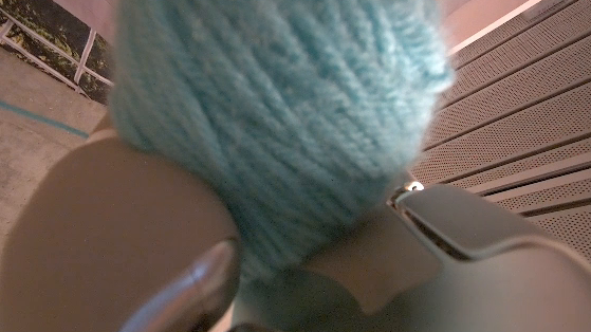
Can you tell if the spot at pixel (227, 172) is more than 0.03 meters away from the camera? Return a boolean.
True
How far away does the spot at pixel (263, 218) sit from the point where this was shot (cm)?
6.9
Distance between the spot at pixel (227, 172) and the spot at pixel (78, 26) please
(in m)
0.759
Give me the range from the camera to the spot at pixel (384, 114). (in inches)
2.6
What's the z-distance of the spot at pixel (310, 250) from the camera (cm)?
7.1
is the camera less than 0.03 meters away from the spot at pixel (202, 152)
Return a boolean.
False
